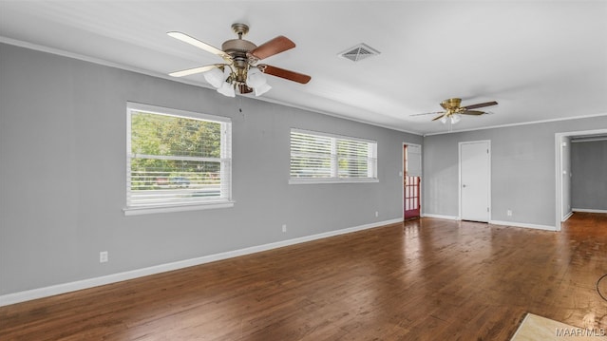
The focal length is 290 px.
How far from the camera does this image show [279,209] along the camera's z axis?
502 cm

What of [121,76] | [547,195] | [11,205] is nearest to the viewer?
[11,205]

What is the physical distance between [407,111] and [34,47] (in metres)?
5.58

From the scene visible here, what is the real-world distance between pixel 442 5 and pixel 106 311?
388 cm

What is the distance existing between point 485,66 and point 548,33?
0.77 meters

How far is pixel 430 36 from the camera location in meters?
2.64

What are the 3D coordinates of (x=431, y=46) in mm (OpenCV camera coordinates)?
(1269, -1231, 2836)

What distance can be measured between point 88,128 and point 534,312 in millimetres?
4934

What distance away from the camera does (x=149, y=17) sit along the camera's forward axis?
2.38 m

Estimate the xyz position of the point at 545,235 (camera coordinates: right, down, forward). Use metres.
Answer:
(5.07, 1.35, 6.00)

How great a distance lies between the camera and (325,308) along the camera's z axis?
2.73 meters

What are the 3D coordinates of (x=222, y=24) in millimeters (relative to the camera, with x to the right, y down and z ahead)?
(-698, -1265, 2476)

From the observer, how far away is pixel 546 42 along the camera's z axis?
8.98 ft

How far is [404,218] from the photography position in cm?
794

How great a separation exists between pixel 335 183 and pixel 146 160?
3634mm

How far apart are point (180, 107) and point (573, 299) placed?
16.4 ft

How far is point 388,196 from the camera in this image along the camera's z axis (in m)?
7.40

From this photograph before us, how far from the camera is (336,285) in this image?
3293 millimetres

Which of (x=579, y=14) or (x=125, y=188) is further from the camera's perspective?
(x=125, y=188)

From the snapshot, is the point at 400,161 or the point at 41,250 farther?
the point at 400,161

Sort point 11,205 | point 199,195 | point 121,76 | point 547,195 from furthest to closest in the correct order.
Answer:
point 547,195
point 199,195
point 121,76
point 11,205

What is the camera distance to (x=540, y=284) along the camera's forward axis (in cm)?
329

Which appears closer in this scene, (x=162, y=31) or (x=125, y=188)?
(x=162, y=31)
